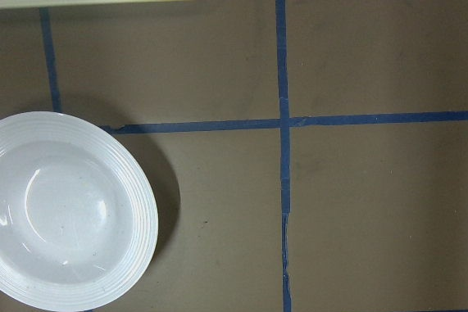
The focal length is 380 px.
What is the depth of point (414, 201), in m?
0.434
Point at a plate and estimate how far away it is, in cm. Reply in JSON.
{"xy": [70, 209], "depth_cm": 42.9}
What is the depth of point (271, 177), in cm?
42.7
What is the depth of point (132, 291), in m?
0.459
